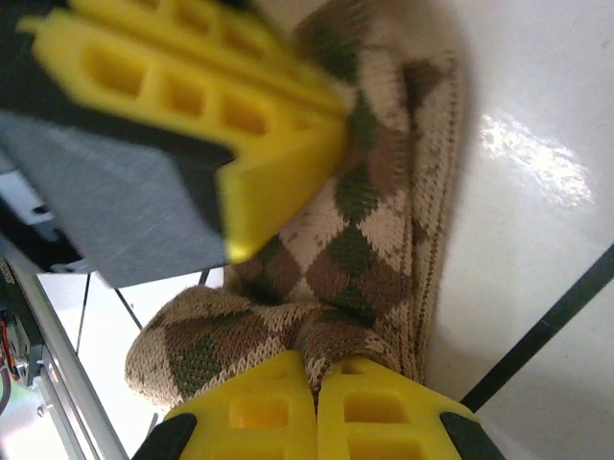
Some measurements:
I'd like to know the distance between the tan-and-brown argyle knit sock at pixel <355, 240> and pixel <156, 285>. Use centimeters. 12.8 centimetres
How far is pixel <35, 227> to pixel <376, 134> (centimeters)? 8.2 centimetres
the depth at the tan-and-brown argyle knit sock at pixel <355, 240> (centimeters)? 9.8 centimetres
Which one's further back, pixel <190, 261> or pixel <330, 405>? Pixel <190, 261>
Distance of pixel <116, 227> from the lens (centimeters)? 7.4 centimetres
